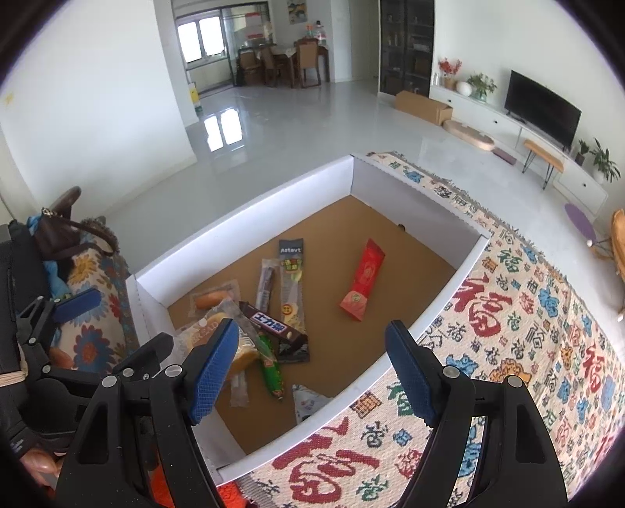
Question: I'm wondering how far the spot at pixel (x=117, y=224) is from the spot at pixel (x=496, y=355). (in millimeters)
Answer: About 2179 mm apart.

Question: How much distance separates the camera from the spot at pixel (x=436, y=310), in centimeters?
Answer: Estimated at 23.9 cm.

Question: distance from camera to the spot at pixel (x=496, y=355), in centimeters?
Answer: Estimated at 27.7 cm.

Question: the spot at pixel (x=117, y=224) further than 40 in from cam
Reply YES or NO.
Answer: YES

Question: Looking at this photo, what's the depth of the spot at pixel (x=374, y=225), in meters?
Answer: Maybe 0.457 m.

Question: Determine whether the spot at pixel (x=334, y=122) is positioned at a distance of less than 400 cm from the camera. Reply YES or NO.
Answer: YES

